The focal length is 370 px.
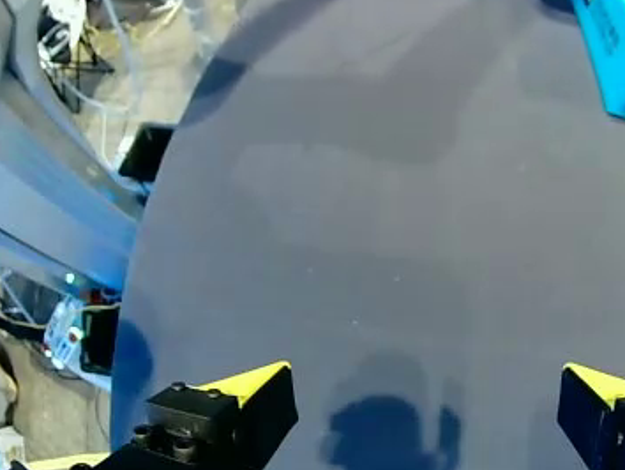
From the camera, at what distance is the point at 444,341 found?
34.9 centimetres

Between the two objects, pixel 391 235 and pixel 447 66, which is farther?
pixel 447 66

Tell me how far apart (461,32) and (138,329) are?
63.7 centimetres

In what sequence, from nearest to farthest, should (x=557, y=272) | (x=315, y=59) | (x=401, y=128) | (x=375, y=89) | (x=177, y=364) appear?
1. (x=557, y=272)
2. (x=177, y=364)
3. (x=401, y=128)
4. (x=375, y=89)
5. (x=315, y=59)

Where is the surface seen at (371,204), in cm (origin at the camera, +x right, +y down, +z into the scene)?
(6.7, -3.5, 42.0)

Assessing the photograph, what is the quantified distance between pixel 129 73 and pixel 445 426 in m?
2.313

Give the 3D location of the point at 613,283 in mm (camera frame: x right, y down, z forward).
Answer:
(339, 59, 321)

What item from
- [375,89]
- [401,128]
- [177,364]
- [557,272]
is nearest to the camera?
[557,272]

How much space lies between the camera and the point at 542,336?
0.324 meters

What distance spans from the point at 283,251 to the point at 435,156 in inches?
8.40

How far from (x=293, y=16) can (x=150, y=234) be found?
429 millimetres

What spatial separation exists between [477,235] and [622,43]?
0.373 meters

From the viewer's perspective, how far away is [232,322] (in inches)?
15.94

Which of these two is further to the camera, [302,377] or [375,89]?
[375,89]

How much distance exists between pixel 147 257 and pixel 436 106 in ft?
1.413

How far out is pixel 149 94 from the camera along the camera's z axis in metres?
1.756

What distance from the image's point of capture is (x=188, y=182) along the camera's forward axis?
48.8cm

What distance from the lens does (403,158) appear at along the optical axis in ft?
1.423

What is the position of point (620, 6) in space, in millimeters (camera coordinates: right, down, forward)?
(416, -353, 326)

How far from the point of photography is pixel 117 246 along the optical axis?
0.793 metres

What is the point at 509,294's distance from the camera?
34.9 cm

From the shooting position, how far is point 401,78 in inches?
19.00

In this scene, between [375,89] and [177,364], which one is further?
[375,89]
